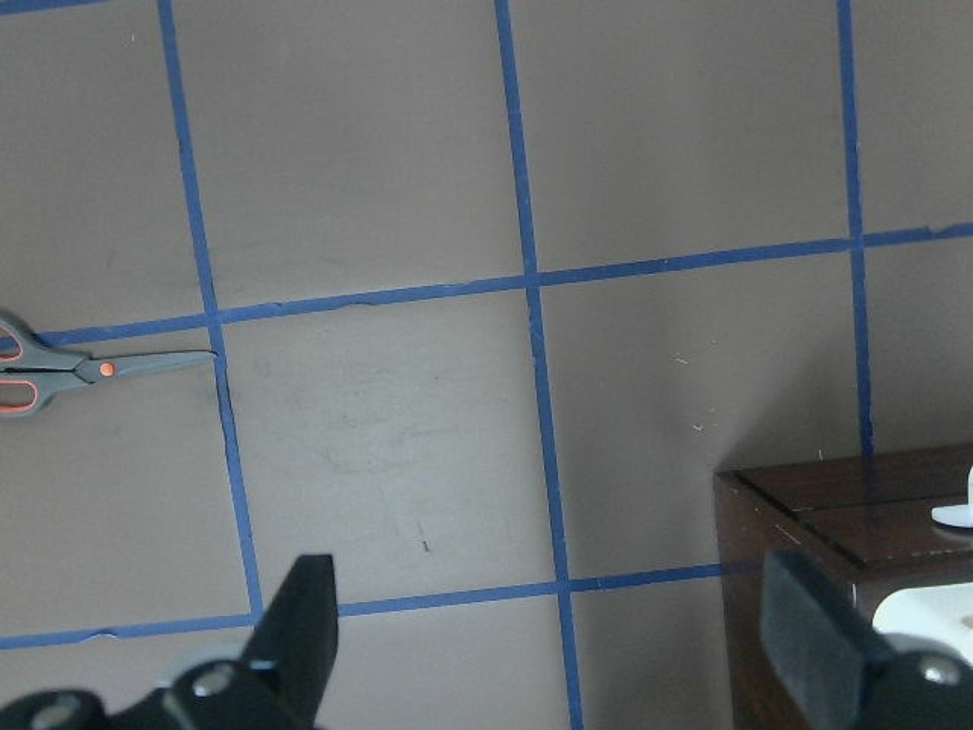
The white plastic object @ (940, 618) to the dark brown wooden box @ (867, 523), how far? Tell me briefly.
About 0.092 meters apart.
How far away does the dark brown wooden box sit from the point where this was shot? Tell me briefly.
0.414 meters or so.
